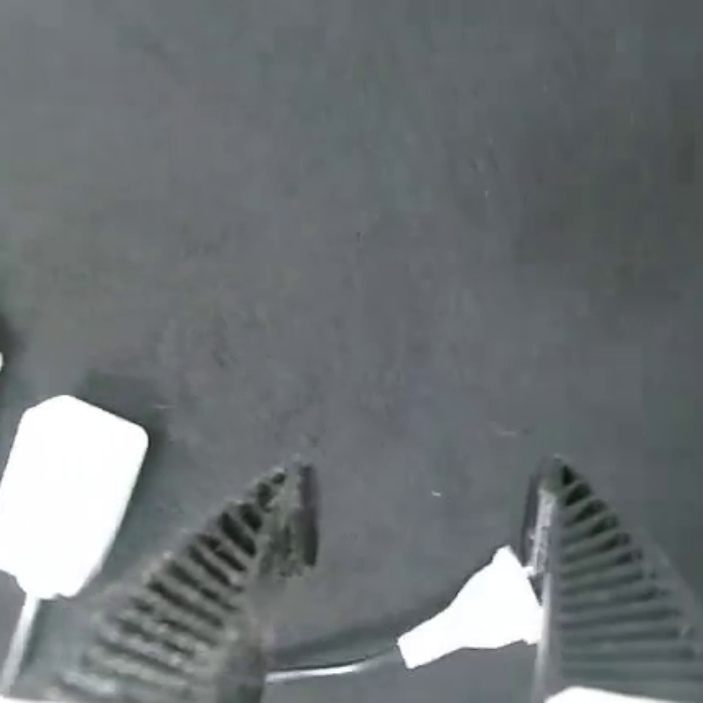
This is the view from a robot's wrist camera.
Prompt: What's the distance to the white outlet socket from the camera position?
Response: About 199 mm.

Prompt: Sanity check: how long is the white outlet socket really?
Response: About 57 mm.

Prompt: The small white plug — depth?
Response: About 214 mm.

